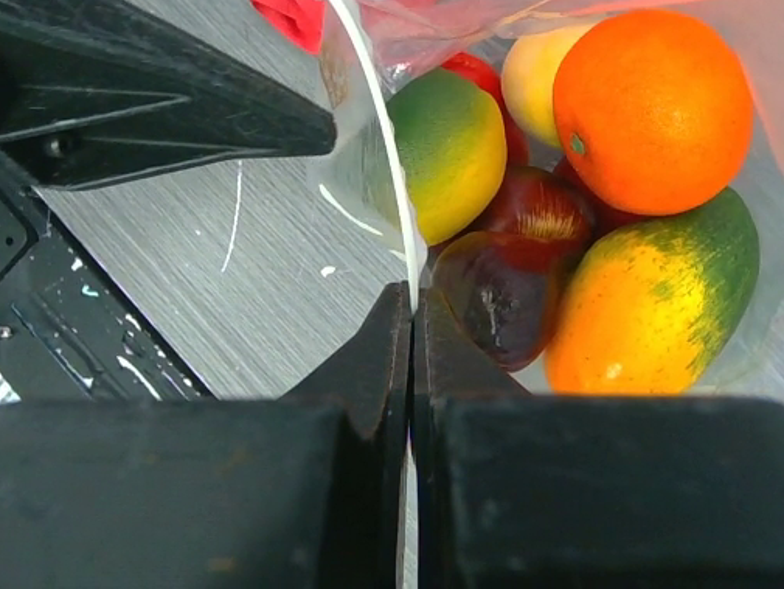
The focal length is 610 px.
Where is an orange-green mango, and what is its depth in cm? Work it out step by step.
Pixel: (663, 294)
Opposite edges: (565, 292), (753, 292)
Apparent size = 753 - 565 = 188 px
Real size ≈ 6.3 cm
Distance from the camera = focal length × real size / apparent size = 610 × 6.3 / 188 = 20.4 cm
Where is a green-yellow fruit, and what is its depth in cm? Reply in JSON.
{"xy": [446, 146], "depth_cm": 21.6}
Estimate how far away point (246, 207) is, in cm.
39.9
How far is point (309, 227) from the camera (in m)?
0.393
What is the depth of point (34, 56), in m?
0.128
